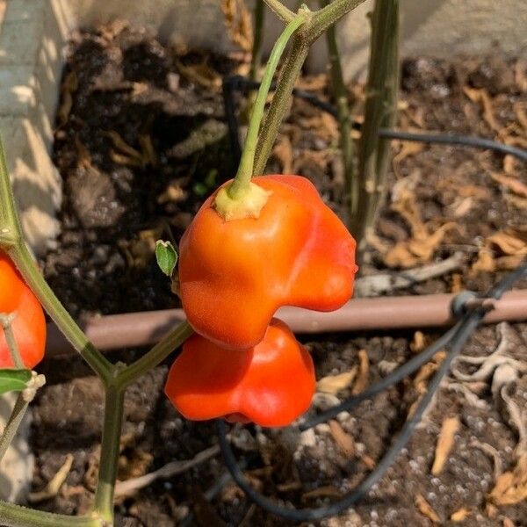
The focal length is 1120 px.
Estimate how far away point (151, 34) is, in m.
0.68
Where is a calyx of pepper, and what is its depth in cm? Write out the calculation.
Position in the image: (241, 201)
Edge pixels: (212, 205), (271, 193)
Size in the image = sqrt((271 - 212)^2 + (205 - 193)^2) = 60 px
Real size ≈ 1.6 cm
Distance from the camera = focal length * real size / size in the image = 1120 * 1.6 / 60 = 29.9 cm
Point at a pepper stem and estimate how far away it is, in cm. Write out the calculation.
Position in the image: (246, 168)
Edge pixels: (232, 219), (300, 8)
Size in the image = sqrt((300 - 232)^2 + (219 - 8)^2) = 222 px
Real size ≈ 5.9 cm
Distance from the camera = focal length * real size / size in the image = 1120 * 5.9 / 222 = 29.8 cm
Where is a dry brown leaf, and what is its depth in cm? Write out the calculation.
Position in the image: (444, 443)
Edge pixels: (435, 475), (456, 415)
Size in the image = sqrt((456 - 435)^2 + (475 - 415)^2) = 64 px
Real size ≈ 3.0 cm
Distance from the camera = focal length * real size / size in the image = 1120 * 3.0 / 64 = 52.5 cm
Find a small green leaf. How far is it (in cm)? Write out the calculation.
Position in the image: (166, 256)
Edge pixels: (162, 240), (170, 276)
Size in the image = sqrt((170 - 162)^2 + (276 - 240)^2) = 37 px
Real size ≈ 1.1 cm
Distance from the camera = focal length * real size / size in the image = 1120 * 1.1 / 37 = 33.3 cm
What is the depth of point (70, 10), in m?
0.67
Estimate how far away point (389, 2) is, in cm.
43.6
